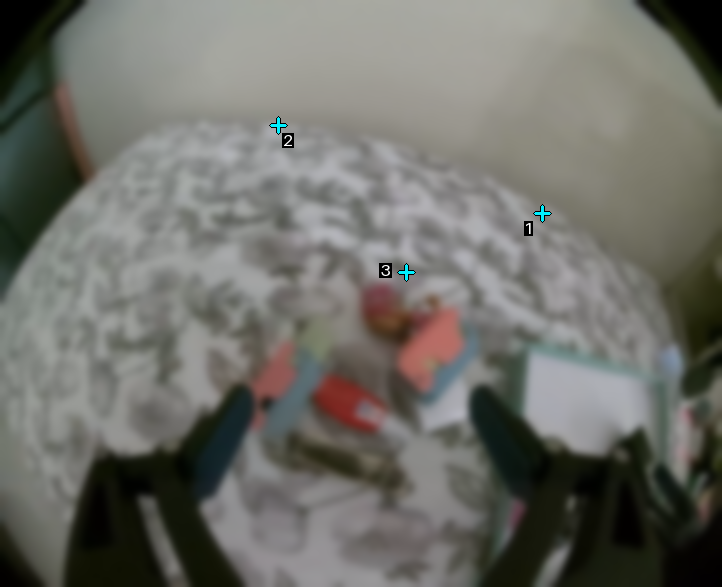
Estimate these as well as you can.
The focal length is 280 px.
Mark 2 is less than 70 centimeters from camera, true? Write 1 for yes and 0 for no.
1
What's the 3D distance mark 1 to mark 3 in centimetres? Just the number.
29.3
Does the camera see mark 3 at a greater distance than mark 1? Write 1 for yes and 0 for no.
0
